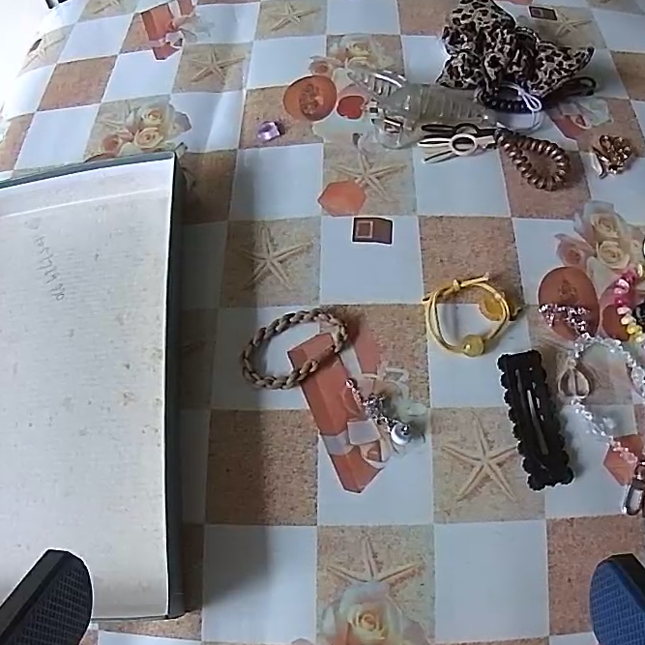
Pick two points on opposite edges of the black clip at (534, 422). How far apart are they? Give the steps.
True size ~ 7.8 cm
Endpoints: (516, 353), (552, 485)
Apparent size = sqrt((552 - 516)**2 + (485 - 353)**2) = 137 px
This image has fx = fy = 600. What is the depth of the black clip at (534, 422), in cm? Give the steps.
Depth = focal length * true size / apparent size = 600 * 7.8 / 137 = 34.2 cm
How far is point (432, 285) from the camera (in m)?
0.363
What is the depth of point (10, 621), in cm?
8.0
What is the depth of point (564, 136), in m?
0.402
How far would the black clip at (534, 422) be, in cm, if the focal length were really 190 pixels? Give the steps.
Depth = focal length * true size / apparent size = 190 * 7.8 / 137 = 10.8 cm
